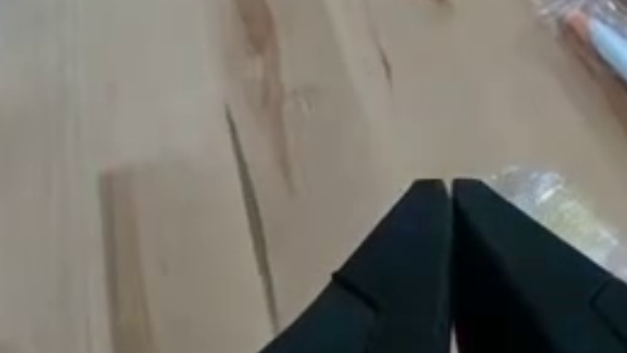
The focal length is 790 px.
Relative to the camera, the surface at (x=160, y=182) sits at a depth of 10in.
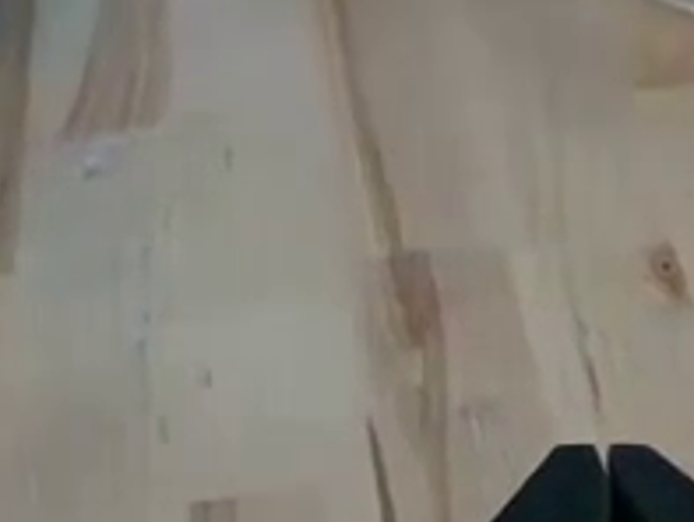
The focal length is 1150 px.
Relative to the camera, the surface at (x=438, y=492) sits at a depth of 10in.
